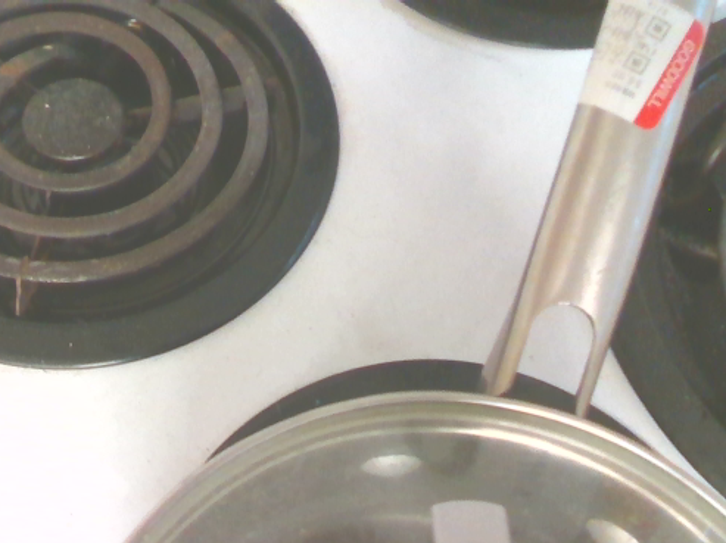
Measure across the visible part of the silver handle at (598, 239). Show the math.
Real size ≈ 2.4 cm
Endpoints: (542, 221), (639, 253)
Size in the image = sqrt((639 - 542)^2 + (253 - 221)^2) = 102 px
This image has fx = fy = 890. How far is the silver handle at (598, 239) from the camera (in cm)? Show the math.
Distance from the camera = focal length * real size / size in the image = 890 * 2.4 / 102 = 20.9 cm
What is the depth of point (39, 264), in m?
0.30
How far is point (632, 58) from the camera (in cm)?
22.0
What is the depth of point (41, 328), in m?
0.30
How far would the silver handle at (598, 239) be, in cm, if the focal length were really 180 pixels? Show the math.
Distance from the camera = focal length * real size / size in the image = 180 * 2.4 / 102 = 4.2 cm
